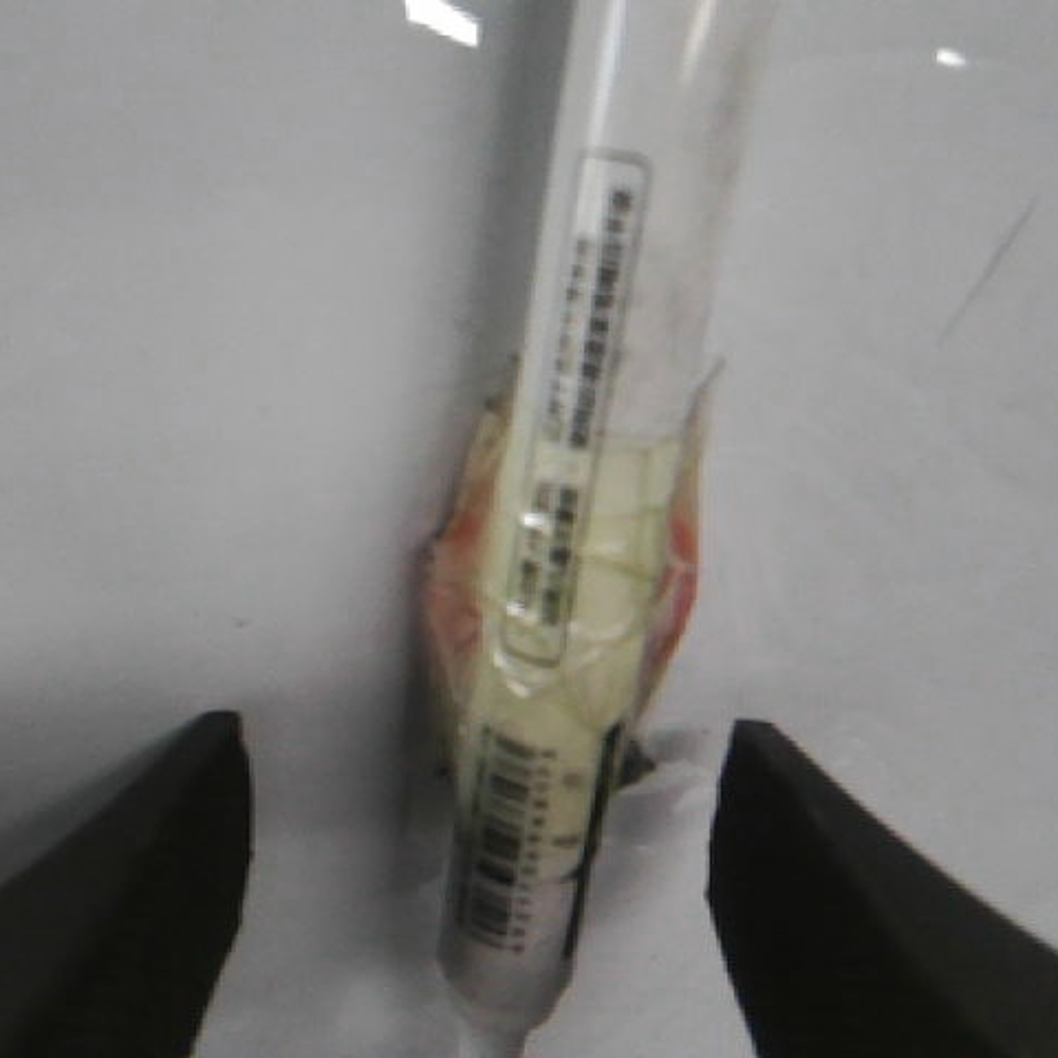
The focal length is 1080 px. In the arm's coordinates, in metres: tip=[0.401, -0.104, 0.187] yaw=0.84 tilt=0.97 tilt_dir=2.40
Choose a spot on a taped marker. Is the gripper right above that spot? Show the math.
Taped marker: pixel (567, 441)
Going straight down, the gripper lands at: (486, 793)
Offset right in the image ≈ 0.004 m
Offset up in the image ≈ 0.013 m
Image right, in the arm's axes = (cos(yaw), sin(yaw)) = (cos(0.84), sin(0.84)) = (0.667, 0.745)
Image up, in the arm's axes = (-sin(yaw), cos(yaw)) = (-0.745, 0.667)
Move = offset right × image right + offset up × image up = 0.004 × (0.667, 0.745) + 0.013 × (-0.745, 0.667) = (-0.007, 0.012) m
Goal = tip + move = (0.401, -0.104) + (-0.007, 0.012) = (0.394, -0.092) m
Length of the move = √((-0.007)² + 0.012²) = 0.014 m
Lined up (within 0.02 m)? 0.014 < 0.02, so yes
